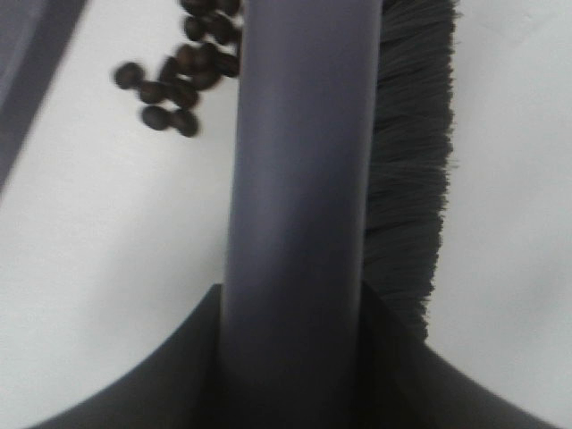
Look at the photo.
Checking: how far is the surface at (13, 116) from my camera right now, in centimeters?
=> ~13.4 centimeters.
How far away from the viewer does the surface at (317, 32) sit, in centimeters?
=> ~9.1 centimeters.
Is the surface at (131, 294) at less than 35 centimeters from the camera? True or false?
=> True.
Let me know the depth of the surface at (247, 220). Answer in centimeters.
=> ~9.3 centimeters.
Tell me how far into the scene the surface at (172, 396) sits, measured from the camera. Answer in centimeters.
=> ~6.9 centimeters.
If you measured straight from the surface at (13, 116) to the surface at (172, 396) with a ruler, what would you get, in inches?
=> ~4.2 inches.
